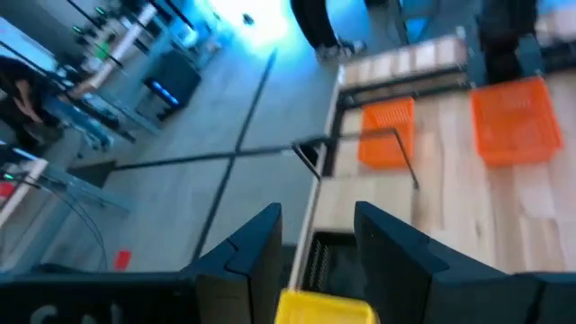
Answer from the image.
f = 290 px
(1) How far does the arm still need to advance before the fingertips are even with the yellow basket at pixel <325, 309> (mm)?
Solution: roughly 280 millimeters
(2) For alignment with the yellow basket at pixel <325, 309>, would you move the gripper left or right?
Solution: right
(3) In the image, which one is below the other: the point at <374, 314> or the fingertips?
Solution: the point at <374, 314>
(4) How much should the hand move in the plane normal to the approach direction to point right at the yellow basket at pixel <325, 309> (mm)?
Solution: right: 47 millimeters, down: 339 millimeters
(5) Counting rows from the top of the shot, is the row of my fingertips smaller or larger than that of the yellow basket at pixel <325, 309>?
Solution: smaller
